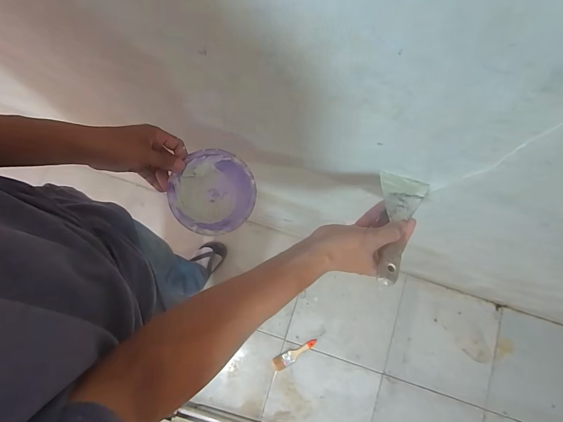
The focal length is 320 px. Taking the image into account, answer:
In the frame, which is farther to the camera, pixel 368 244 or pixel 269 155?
pixel 269 155

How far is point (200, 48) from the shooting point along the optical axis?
1.122ft

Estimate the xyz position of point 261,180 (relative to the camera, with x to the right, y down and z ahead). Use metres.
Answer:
(-0.047, -0.071, 0.757)

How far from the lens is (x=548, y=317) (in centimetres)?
125.0

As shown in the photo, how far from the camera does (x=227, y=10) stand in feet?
0.902

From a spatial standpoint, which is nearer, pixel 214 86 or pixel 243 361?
pixel 214 86

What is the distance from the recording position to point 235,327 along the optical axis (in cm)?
34.9

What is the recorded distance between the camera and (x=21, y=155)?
39.7 centimetres

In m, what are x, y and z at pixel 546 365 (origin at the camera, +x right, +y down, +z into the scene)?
(1.011, 0.589, 1.246)

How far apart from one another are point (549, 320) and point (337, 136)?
138.3 centimetres

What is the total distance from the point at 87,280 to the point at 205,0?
0.290 meters

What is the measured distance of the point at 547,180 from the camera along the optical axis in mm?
373

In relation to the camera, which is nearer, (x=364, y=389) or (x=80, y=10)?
(x=80, y=10)

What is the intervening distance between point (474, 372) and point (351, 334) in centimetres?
48.8

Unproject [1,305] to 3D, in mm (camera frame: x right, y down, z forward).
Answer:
(-188, 63, 215)

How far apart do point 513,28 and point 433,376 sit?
136.0 centimetres

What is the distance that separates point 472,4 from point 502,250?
621 mm

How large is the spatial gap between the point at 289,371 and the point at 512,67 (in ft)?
4.068

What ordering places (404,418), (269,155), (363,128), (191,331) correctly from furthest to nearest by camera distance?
(404,418) > (269,155) > (363,128) > (191,331)

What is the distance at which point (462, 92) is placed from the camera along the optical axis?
11.06 inches

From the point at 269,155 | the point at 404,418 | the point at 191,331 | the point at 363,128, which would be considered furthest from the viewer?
the point at 404,418

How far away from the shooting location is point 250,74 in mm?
358

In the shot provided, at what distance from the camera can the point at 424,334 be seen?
4.211 feet
